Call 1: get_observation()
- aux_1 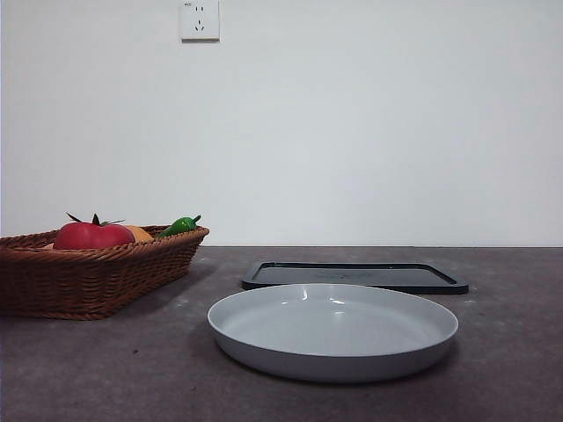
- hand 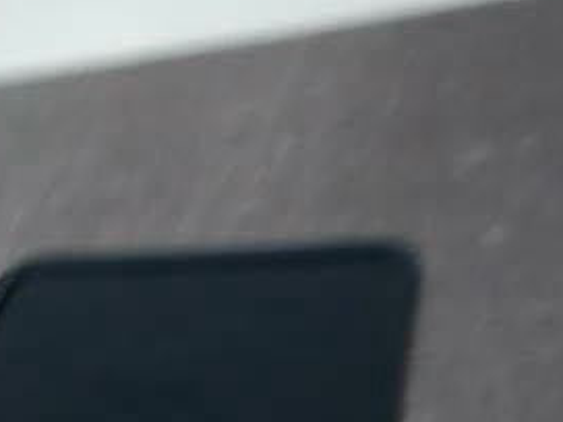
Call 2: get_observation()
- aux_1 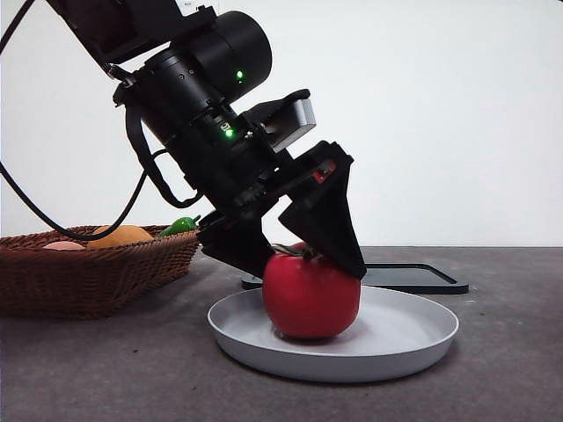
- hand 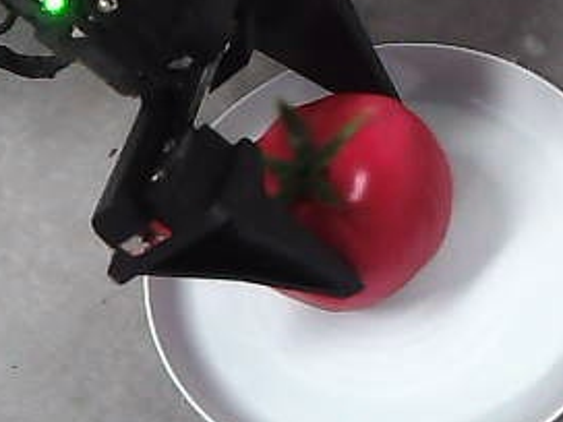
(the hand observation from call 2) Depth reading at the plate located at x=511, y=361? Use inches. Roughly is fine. 14 inches.
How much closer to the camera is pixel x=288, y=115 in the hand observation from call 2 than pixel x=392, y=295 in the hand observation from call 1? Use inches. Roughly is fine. 6 inches.
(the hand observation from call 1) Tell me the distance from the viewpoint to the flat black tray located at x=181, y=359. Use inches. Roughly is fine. 20 inches.
